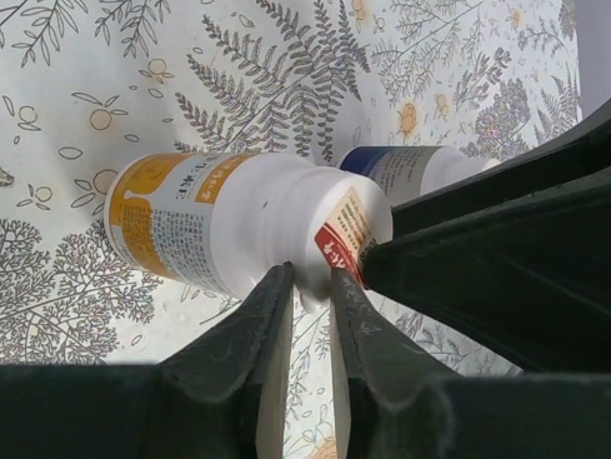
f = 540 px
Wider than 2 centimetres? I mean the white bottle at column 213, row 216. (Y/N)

Y.

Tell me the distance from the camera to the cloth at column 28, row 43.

18.6 centimetres from the camera.

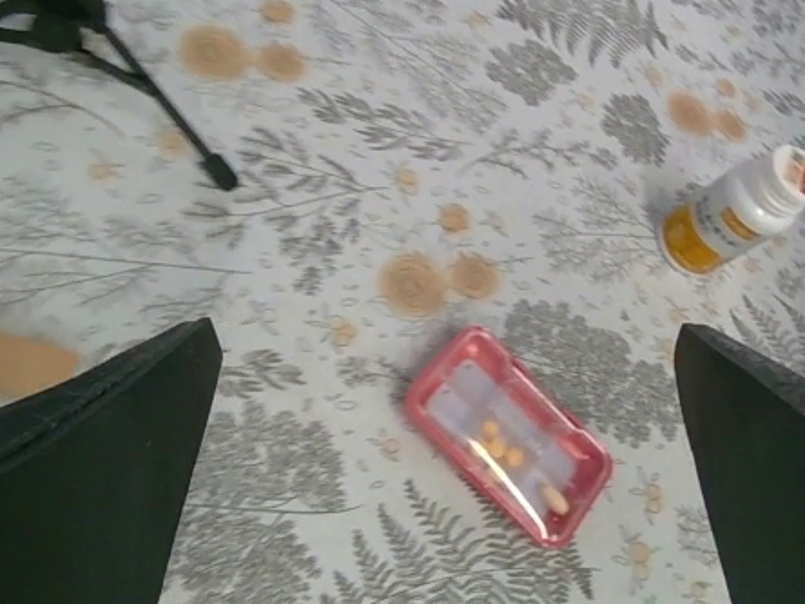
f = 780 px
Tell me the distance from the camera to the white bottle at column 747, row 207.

47.0 centimetres from the camera.

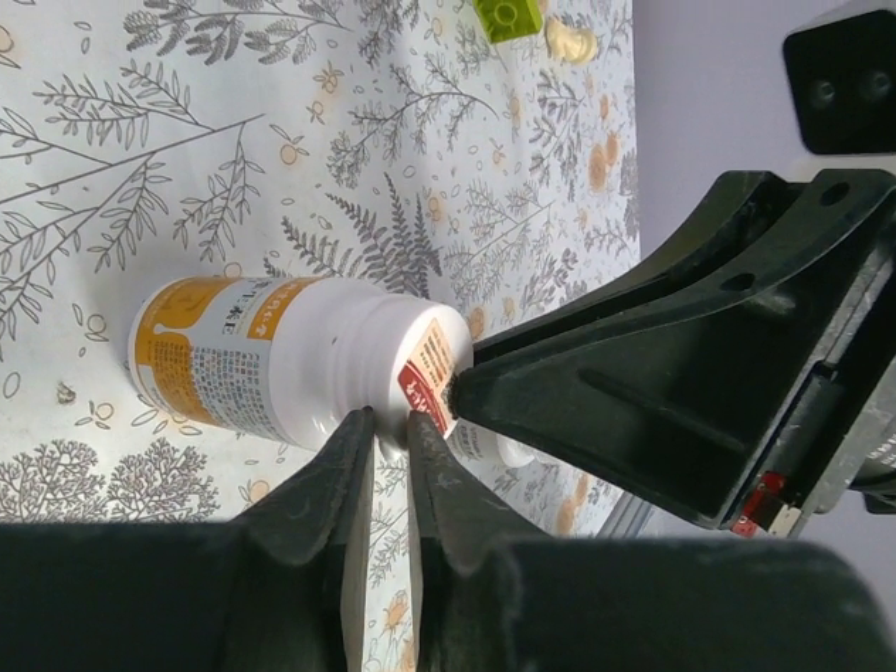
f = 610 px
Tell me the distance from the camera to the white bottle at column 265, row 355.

16.0 centimetres from the camera.

